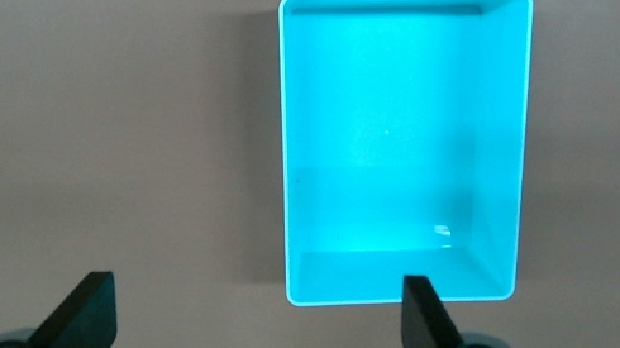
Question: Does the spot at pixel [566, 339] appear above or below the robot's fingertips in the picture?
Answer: Below.

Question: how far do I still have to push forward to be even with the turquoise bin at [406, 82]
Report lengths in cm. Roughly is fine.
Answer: 40

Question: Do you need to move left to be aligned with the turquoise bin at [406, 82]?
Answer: Nope.

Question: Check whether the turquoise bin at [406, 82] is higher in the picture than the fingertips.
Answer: Yep.

